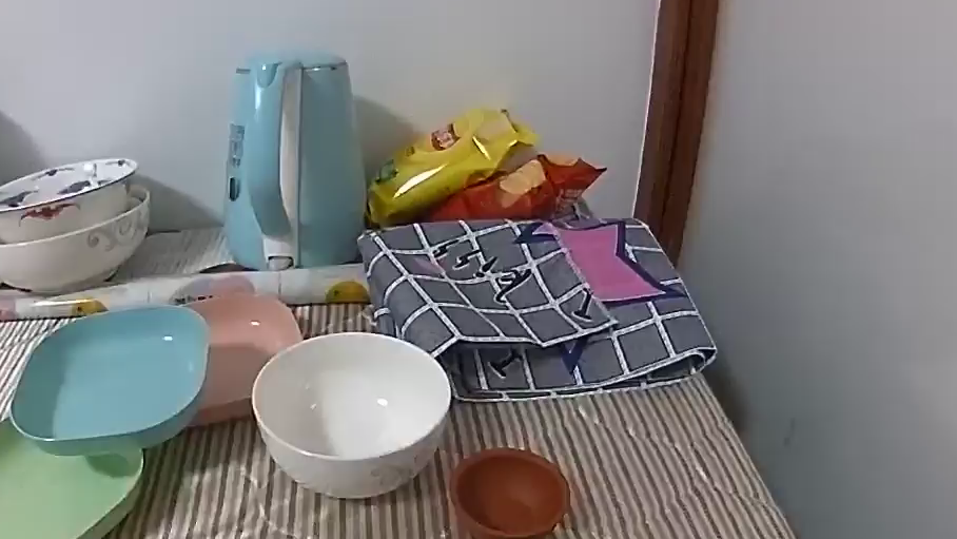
Looking at the frame, which way is the blue kettle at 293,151 from the white bowl at 352,412, up or down?
Up.
Does the blue kettle have to move left or right to be centred horizontally in the picture?
Right.
Is the blue kettle less than 200 millimeters in width?
Yes.
Does the width of the white bowl at 352,412 fall short of 200 millimeters?
Yes.
